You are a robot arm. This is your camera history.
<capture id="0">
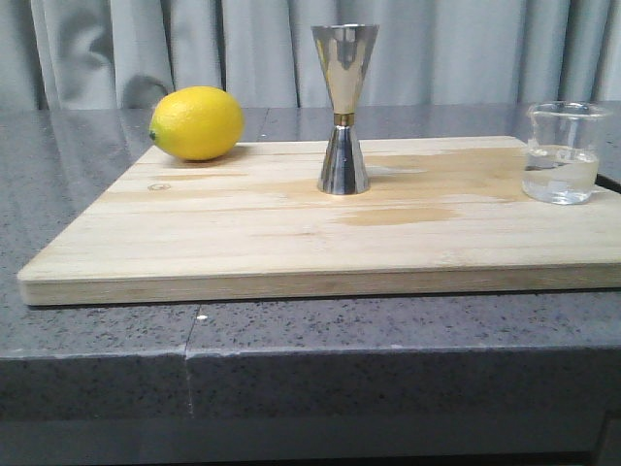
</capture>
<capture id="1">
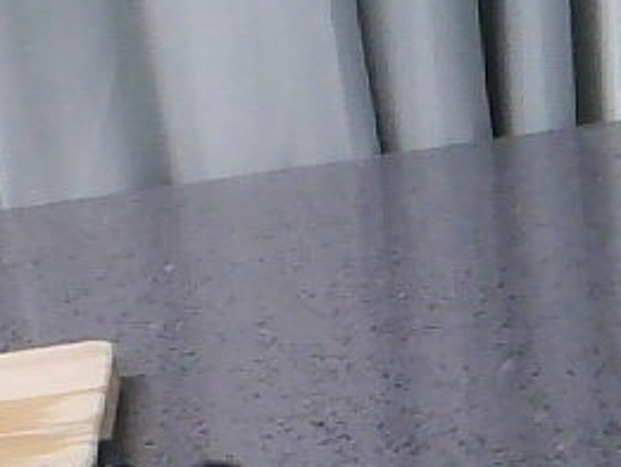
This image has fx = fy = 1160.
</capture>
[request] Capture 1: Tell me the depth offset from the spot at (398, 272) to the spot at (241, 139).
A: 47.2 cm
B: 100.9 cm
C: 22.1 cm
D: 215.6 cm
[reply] C
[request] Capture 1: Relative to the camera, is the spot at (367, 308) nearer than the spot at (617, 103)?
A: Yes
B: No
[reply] A
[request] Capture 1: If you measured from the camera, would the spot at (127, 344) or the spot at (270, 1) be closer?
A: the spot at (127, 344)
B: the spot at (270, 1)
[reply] A
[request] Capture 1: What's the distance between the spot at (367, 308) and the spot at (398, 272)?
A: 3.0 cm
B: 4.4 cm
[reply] B
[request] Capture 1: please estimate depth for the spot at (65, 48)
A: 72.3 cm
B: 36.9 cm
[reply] A
